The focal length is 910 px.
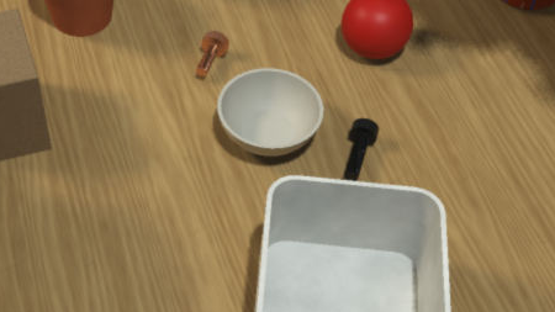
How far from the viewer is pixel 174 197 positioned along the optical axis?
72.4 cm

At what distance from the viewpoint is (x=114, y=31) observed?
83.5 centimetres

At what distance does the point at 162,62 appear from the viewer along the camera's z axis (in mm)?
815

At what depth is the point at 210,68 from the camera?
2.673ft

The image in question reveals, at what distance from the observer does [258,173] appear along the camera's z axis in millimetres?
746

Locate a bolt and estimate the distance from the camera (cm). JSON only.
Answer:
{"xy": [361, 139], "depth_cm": 75.6}

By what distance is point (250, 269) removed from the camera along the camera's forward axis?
68.9cm

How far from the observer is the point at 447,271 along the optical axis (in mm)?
605

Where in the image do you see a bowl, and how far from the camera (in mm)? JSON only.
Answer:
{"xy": [269, 111], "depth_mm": 783}

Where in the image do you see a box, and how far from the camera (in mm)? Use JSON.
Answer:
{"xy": [5, 84], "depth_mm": 670}

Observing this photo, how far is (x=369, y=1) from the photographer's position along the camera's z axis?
2.624 feet
